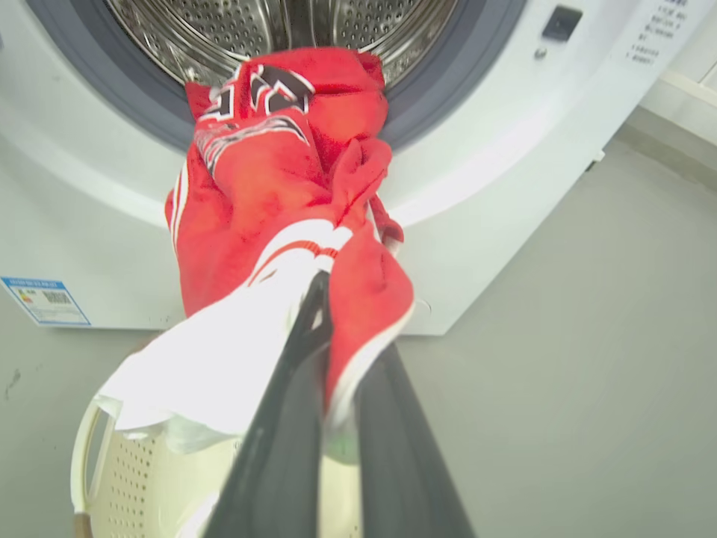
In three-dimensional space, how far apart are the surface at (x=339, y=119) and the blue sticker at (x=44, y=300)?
45.3 cm

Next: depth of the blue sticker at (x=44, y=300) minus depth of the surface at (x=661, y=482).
-13.2 cm

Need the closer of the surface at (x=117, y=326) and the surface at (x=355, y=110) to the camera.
The surface at (x=355, y=110)

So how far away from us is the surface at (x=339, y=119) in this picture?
26.6 cm

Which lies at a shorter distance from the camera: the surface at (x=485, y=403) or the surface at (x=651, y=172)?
The surface at (x=485, y=403)

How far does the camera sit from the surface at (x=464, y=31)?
28.2 cm

